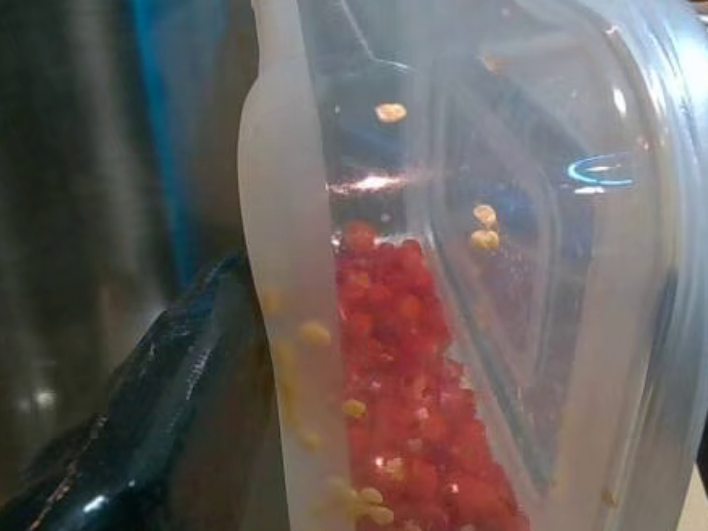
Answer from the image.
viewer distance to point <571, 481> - 8.1cm
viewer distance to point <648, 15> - 7.2cm
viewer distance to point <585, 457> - 7.8cm
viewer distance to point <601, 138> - 6.9cm
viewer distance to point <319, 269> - 8.6cm
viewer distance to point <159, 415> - 6.7cm
